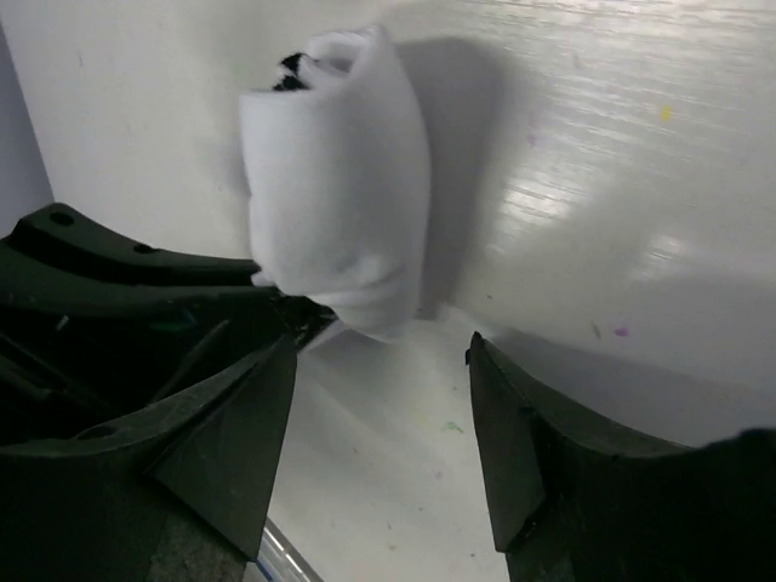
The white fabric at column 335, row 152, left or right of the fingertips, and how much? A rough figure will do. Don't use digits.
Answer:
Left nine millimetres.
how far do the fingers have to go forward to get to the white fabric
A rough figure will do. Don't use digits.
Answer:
Thirteen millimetres.
